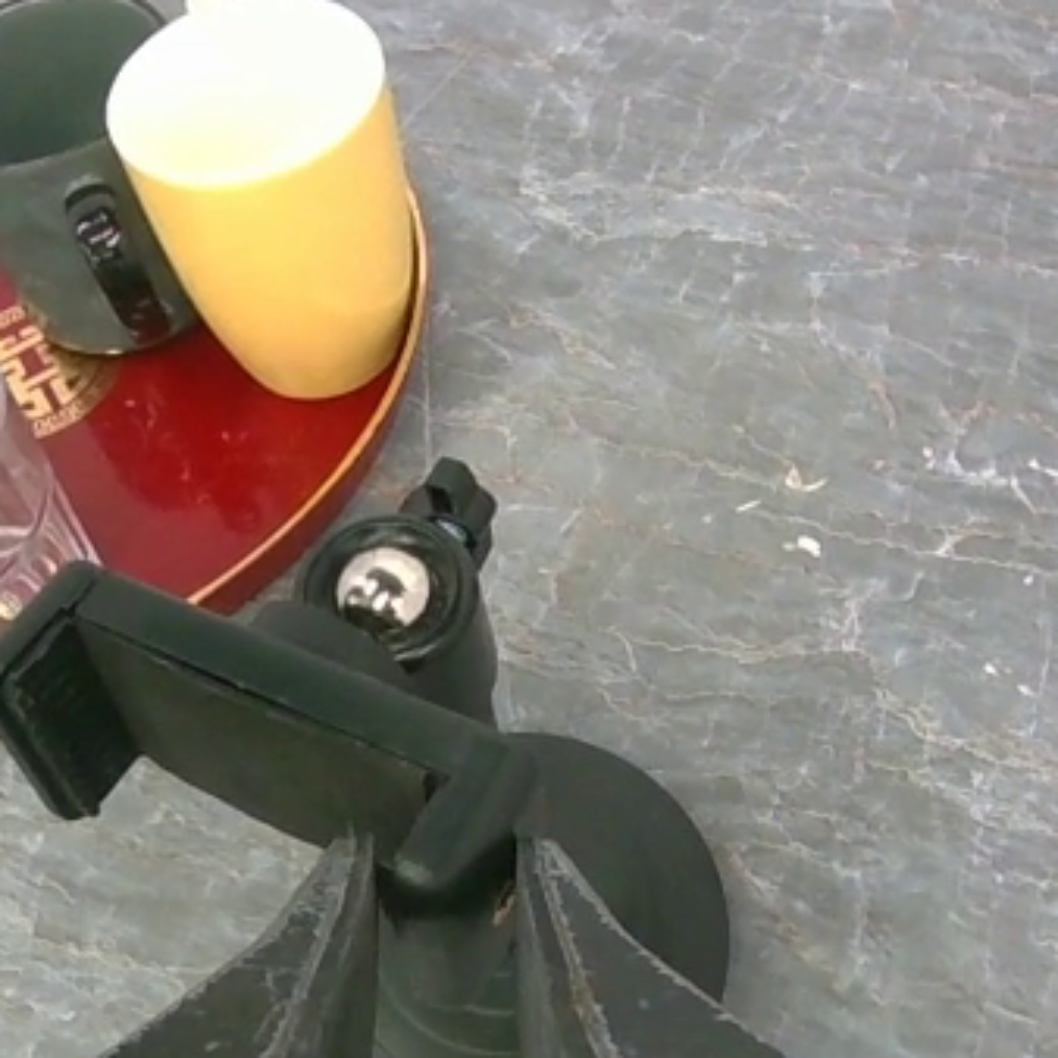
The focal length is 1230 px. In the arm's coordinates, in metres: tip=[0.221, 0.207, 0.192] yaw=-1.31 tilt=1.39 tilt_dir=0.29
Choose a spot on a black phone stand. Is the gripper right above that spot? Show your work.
Black phone stand: at (408, 621)
Where the gripper would land: (448, 871)
Error right in the picture ~ -0.006 m
Error up in the picture ~ 0.039 m
Picture right, in the arm's axes = (cos(yaw), sin(yaw)) = (cos(-1.31), sin(-1.31)) = (0.258, -0.966)
Picture up, in the arm's axes = (-sin(yaw), cos(yaw)) = (0.966, 0.258)
Move = error right * picture right + error up * picture up = -0.006 * (0.258, -0.966) + 0.039 * (0.966, 0.258) = (0.036, 0.016) m
Goal = tip + move = (0.221, 0.207) + (0.036, 0.016) = (0.257, 0.223) m
Distance to move = sqrt(0.036**2 + 0.016**2) = 0.039 m
Lined up (within 0.02 m)? 0.039 >= 0.02, so no
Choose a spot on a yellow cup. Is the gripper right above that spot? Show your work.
Yellow cup: at (267, 183)
Where the gripper would land: (448, 871)
Error right in the picture ~ -0.060 m
Error up in the picture ~ 0.230 m
Picture right, in the arm's axes = (cos(yaw), sin(yaw)) = (cos(-1.31), sin(-1.31)) = (0.258, -0.966)
Picture up, in the arm's axes = (-sin(yaw), cos(yaw)) = (0.966, 0.258)
Move = error right * picture right + error up * picture up = -0.060 * (0.258, -0.966) + 0.230 * (0.966, 0.258) = (0.207, 0.117) m
Goal = tip + move = (0.221, 0.207) + (0.207, 0.117) = (0.428, 0.324) m
Distance to move = sqrt(0.207**2 + 0.117**2) = 0.238 m
Lined up (within 0.02 m)? 0.238 >= 0.02, so no
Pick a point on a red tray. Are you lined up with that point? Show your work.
Red tray: at (205, 480)
Where the gripper would land: (448, 871)
Error right in the picture ~ -0.109 m
Error up in the picture ~ 0.215 m
Picture right, in the arm's axes = (cos(yaw), sin(yaw)) = (cos(-1.31), sin(-1.31)) = (0.258, -0.966)
Picture up, in the arm's axes = (-sin(yaw), cos(yaw)) = (0.966, 0.258)
Move = error right * picture right + error up * picture up = -0.109 * (0.258, -0.966) + 0.215 * (0.966, 0.258) = (0.180, 0.161) m
Goal = tip + move = (0.221, 0.207) + (0.180, 0.161) = (0.401, 0.368) m
Distance to move = sqrt(0.180**2 + 0.161**2) = 0.241 m
Lined up (within 0.02 m)? 0.241 >= 0.02, so no
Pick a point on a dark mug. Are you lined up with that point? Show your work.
Dark mug: at (32, 120)
Where the gripper would land: (448, 871)
Error right in the picture ~ -0.163 m
Error up in the picture ~ 0.334 m
Picture right, in the arm's axes = (cos(yaw), sin(yaw)) = (cos(-1.31), sin(-1.31)) = (0.258, -0.966)
Picture up, in the arm's axes = (-sin(yaw), cos(yaw)) = (0.966, 0.258)
Move = error right * picture right + error up * picture up = -0.163 * (0.258, -0.966) + 0.334 * (0.966, 0.258) = (0.281, 0.244) m
Goal = tip + move = (0.221, 0.207) + (0.281, 0.244) = (0.502, 0.451) m
Distance to move = sqrt(0.281**2 + 0.244**2) = 0.372 m
Lined up (within 0.02 m)? 0.372 >= 0.02, so no
